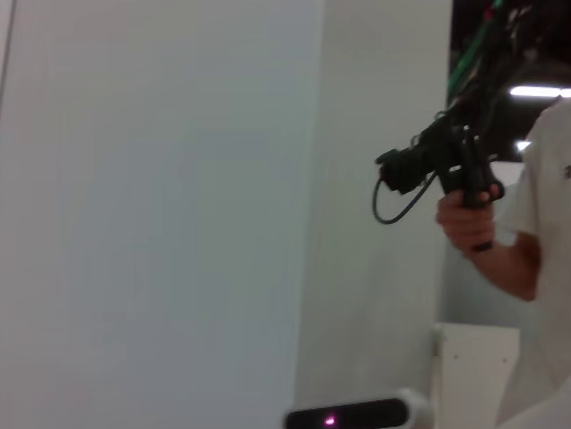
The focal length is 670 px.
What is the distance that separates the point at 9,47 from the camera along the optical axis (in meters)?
0.84

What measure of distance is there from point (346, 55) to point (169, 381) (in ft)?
4.34

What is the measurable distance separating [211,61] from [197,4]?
0.254 ft

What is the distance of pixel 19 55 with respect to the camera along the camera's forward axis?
83.7 centimetres

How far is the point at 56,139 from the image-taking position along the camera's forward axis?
821 millimetres

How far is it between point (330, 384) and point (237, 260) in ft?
3.14

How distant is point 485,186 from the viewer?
85.5 centimetres

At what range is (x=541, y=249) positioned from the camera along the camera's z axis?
96.8 cm

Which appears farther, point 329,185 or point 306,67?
point 329,185

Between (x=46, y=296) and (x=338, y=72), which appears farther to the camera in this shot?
(x=338, y=72)

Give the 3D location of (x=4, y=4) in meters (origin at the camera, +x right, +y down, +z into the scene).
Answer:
(-0.344, -0.257, 0.828)

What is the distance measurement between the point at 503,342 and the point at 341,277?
0.42 metres

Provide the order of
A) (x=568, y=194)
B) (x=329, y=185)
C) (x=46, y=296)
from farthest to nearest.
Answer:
(x=329, y=185) → (x=568, y=194) → (x=46, y=296)

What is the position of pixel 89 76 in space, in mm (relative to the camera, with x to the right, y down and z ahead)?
(-244, -172, 840)

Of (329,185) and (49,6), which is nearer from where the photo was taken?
(49,6)

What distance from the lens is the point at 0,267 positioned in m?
0.79

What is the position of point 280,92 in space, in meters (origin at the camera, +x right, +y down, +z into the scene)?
(-0.006, -0.155, 0.856)

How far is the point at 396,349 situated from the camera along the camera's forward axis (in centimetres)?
172.8

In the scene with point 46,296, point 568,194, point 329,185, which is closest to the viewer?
point 46,296

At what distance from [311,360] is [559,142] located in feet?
3.00

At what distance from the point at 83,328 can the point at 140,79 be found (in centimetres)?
31.4

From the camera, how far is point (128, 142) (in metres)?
0.83

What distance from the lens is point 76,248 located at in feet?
2.61
